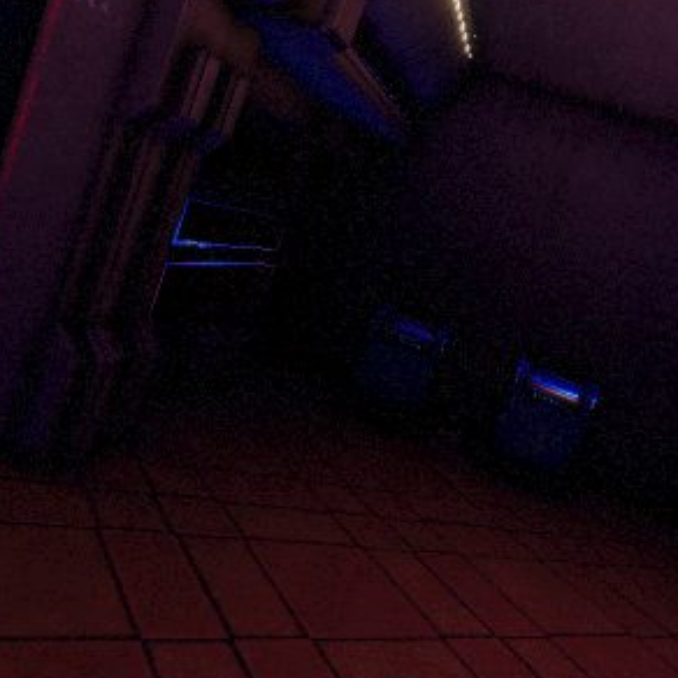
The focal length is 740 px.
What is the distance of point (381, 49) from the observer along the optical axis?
6451 mm

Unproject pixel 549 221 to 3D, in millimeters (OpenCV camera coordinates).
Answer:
(2452, -1398, 8789)

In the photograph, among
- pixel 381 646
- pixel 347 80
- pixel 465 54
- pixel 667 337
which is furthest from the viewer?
pixel 667 337

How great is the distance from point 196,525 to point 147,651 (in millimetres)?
1218

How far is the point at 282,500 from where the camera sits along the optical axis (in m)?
5.19

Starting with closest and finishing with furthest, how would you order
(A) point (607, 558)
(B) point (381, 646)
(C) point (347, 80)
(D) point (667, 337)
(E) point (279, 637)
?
(E) point (279, 637)
(B) point (381, 646)
(C) point (347, 80)
(A) point (607, 558)
(D) point (667, 337)

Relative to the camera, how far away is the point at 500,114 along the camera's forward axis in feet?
28.9

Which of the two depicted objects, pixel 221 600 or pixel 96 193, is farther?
pixel 96 193

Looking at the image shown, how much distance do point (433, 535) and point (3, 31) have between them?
4323mm

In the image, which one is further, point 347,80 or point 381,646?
point 347,80

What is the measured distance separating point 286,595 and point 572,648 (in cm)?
190

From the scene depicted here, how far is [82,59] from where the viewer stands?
12.6 ft

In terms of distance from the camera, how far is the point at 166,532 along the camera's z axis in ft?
13.7

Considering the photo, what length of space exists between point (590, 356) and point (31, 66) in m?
7.00

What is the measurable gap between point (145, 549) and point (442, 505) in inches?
119

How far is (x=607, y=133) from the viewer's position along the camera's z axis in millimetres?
8555

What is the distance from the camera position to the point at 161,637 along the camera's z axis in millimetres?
3315

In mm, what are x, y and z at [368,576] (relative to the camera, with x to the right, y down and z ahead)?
(165, 1430, 4587)

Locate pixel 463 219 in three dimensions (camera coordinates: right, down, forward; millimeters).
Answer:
(1487, -1468, 9010)

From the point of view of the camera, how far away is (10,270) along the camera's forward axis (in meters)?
4.04

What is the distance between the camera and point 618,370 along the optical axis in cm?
878

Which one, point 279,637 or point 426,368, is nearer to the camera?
point 279,637

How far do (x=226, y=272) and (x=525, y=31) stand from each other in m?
4.61
